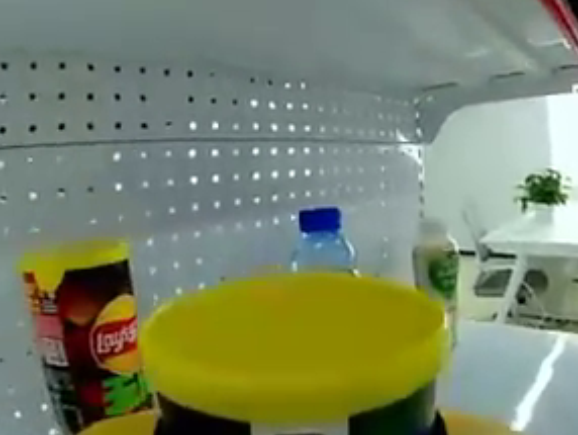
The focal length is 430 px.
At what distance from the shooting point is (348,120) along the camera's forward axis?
0.53 m

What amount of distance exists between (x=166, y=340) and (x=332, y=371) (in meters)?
0.04

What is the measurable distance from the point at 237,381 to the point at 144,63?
340mm

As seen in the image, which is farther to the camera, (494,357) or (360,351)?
(494,357)

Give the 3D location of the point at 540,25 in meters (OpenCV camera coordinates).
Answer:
(0.193, -0.147, 0.262)

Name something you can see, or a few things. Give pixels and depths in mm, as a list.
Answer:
- white perforated back panel (142, 215): 349 mm
- red label (83, 330): 199 mm

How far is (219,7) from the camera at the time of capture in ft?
0.82

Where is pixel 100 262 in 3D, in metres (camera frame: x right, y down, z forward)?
(-0.100, 0.024, 0.209)

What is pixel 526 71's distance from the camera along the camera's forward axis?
18.42 inches

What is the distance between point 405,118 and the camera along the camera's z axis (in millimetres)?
629

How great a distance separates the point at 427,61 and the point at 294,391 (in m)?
0.44

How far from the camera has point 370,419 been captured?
0.07 meters

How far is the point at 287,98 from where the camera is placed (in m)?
0.46

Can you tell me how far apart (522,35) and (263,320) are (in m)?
0.34

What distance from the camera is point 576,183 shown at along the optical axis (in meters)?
3.72

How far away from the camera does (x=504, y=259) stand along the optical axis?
2.34m

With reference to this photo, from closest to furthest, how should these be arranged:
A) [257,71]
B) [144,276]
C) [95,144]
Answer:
[95,144], [144,276], [257,71]

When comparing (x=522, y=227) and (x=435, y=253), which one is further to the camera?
(x=522, y=227)
